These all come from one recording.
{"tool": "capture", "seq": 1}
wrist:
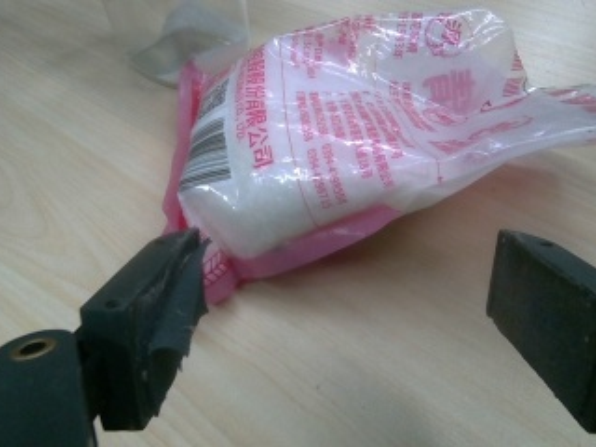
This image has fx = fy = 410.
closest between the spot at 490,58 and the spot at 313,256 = spot at 313,256
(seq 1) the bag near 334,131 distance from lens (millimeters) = 143
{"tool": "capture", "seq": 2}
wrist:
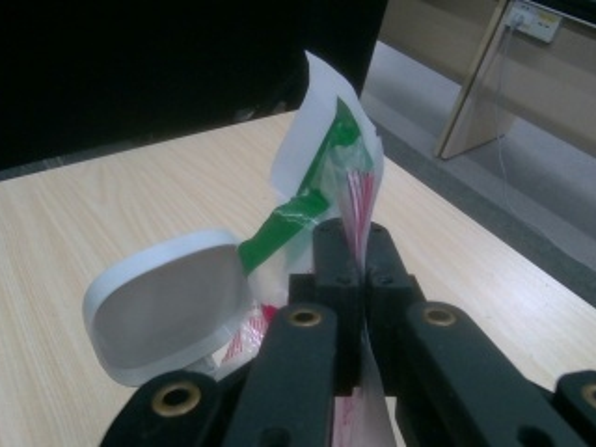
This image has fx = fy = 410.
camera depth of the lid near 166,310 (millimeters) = 176
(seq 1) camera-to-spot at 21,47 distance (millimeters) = 294
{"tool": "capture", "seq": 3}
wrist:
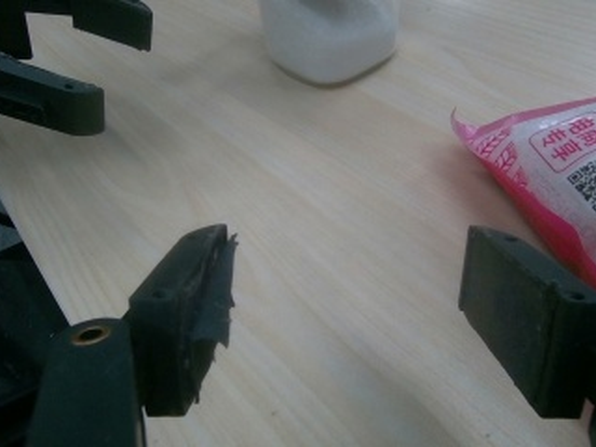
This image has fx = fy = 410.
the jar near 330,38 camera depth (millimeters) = 225
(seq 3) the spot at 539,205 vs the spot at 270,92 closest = spot at 539,205
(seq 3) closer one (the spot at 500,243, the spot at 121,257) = spot at 500,243
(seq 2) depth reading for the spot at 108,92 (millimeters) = 828
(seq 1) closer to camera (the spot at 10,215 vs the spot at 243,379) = spot at 243,379
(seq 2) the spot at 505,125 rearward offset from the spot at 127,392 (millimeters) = 1609
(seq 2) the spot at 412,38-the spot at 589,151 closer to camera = spot at 589,151
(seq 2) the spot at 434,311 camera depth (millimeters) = 71
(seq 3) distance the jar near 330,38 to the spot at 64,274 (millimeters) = 182
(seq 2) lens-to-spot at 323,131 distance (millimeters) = 126
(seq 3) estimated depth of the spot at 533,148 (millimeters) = 152
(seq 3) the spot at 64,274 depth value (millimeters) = 184
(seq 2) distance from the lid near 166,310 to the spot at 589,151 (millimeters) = 1604
